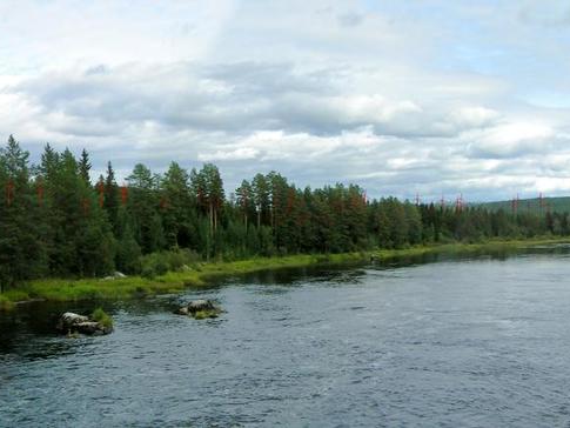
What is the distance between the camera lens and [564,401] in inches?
1248

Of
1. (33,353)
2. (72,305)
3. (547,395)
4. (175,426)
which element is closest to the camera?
(175,426)

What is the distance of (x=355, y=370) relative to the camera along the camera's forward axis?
125 feet

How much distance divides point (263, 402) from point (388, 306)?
1355 inches

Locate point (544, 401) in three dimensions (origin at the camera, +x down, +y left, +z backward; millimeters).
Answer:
(7360, -10160, -31730)

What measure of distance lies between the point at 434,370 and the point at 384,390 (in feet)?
17.1

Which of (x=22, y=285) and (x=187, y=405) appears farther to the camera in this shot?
(x=22, y=285)

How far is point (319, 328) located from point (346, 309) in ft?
34.6

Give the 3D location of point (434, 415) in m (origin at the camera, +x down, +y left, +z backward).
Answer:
(7.46, -5.49, -29.63)

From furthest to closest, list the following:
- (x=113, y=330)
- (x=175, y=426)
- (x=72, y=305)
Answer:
1. (x=72, y=305)
2. (x=113, y=330)
3. (x=175, y=426)

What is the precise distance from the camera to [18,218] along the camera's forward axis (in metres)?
73.2

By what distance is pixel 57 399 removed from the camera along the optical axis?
3163cm

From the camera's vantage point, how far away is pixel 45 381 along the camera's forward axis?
1383 inches

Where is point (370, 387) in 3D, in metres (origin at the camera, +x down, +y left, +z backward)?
(7.48, -3.67, -34.40)

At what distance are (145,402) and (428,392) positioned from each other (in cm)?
1177

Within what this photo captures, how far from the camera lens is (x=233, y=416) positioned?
95.6 feet

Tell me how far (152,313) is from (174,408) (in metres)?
32.7

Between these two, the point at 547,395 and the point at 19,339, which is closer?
the point at 547,395

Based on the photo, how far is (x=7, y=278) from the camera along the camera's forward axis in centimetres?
7218

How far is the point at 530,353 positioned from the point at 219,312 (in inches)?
1026

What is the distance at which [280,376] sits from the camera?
36779mm

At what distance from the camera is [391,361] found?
133 ft

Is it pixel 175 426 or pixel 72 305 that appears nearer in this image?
pixel 175 426
